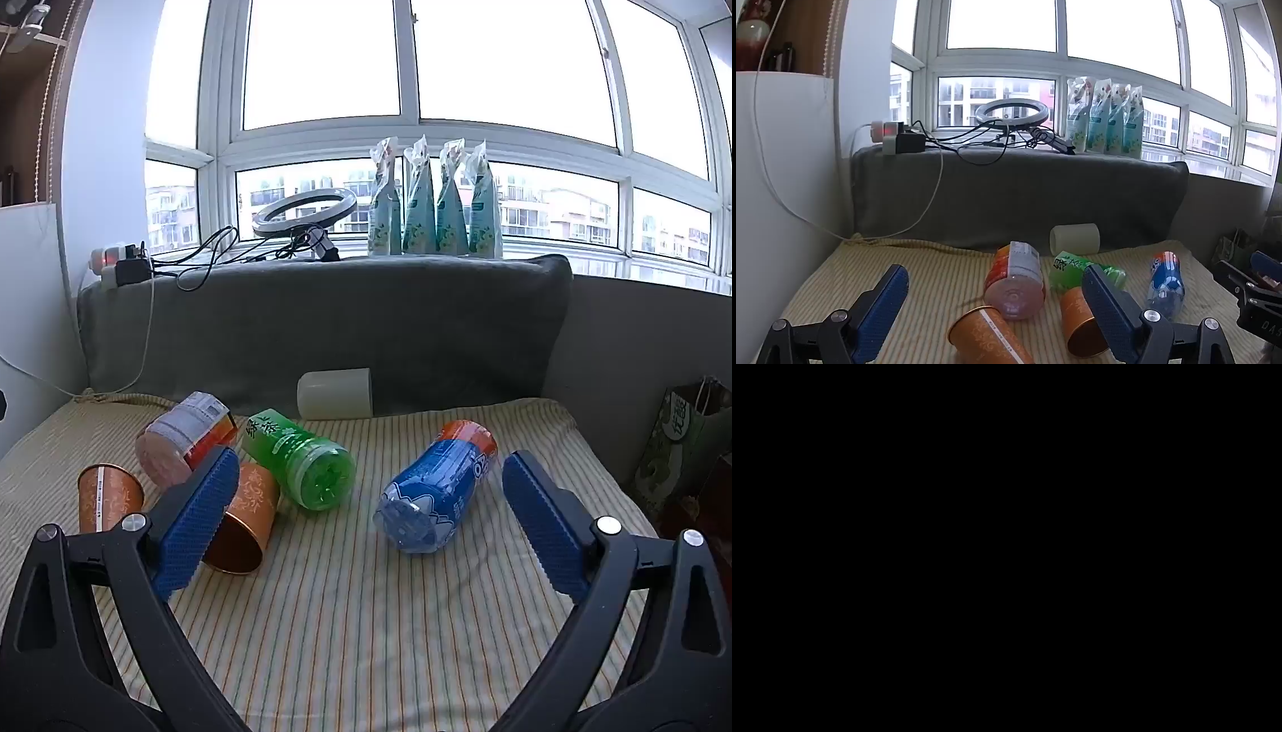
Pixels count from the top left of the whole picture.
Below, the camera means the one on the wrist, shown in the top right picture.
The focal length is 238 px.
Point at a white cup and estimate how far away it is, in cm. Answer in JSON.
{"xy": [1074, 238], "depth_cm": 46.2}
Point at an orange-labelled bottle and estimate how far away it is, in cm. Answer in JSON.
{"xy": [1017, 284], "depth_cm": 28.2}
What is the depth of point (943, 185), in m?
0.477
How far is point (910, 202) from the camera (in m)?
0.489
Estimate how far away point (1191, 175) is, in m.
0.470
